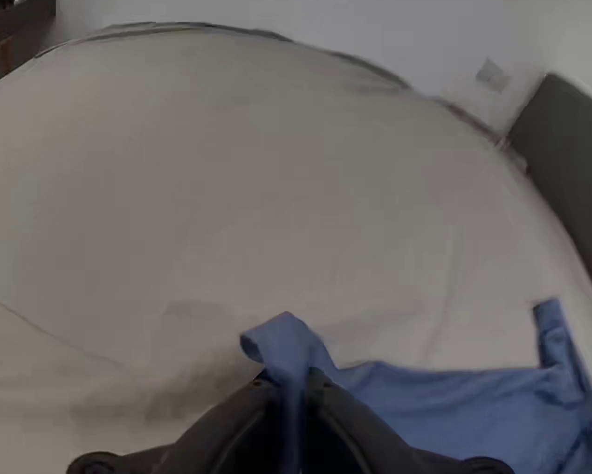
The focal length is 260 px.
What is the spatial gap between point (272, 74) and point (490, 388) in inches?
28.05

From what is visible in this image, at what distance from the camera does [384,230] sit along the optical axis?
30.6 cm

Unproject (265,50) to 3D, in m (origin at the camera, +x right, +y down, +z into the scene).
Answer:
(-0.100, -0.626, 0.747)

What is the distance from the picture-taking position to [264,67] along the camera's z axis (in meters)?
0.60

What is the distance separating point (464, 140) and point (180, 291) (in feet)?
3.29

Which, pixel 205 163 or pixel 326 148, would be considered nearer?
pixel 205 163

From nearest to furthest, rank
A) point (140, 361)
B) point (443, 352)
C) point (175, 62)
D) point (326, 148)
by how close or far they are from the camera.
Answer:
point (140, 361)
point (443, 352)
point (326, 148)
point (175, 62)

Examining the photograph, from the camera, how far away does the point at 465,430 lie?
158 mm

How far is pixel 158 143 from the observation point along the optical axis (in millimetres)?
292

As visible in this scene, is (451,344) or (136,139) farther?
(136,139)

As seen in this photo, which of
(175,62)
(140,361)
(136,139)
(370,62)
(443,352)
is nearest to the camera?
(140,361)

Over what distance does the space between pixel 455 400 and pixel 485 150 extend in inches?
40.94

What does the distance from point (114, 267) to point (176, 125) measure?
23.3 centimetres

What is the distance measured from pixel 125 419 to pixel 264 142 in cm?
34.4

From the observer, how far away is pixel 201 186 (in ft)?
0.86

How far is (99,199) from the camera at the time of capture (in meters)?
0.21

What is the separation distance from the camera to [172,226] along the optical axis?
0.729ft

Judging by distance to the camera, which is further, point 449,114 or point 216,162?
point 449,114

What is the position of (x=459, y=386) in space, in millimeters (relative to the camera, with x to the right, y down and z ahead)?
(152, 136, 188)

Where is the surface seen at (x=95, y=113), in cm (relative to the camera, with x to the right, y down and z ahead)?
(-30.8, -19.8, 30.6)

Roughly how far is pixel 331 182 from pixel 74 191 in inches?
11.87

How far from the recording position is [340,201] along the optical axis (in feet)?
1.03

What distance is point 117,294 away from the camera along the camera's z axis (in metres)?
0.17
